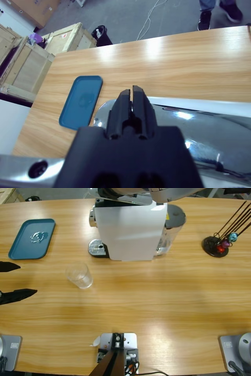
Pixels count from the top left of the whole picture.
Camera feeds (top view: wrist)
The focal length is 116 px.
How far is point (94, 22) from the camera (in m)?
2.192
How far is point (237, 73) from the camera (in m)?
0.291
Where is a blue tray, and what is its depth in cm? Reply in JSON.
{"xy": [80, 102], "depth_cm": 48.7}
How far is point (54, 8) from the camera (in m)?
3.483
